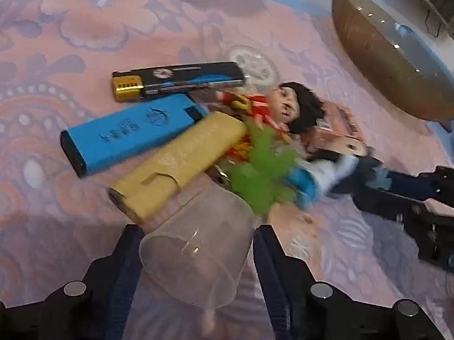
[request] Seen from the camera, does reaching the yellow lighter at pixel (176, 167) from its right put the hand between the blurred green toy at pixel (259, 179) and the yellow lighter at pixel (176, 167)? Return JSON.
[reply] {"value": "yes"}
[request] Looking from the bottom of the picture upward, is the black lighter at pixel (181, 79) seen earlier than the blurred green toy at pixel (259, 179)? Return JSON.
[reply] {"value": "no"}
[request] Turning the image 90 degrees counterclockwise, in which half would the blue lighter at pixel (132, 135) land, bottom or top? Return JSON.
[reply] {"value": "bottom"}
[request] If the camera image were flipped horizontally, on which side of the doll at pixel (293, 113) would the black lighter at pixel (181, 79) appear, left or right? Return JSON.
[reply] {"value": "right"}
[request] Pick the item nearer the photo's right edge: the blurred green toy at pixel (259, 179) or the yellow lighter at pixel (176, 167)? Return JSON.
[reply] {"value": "the blurred green toy"}
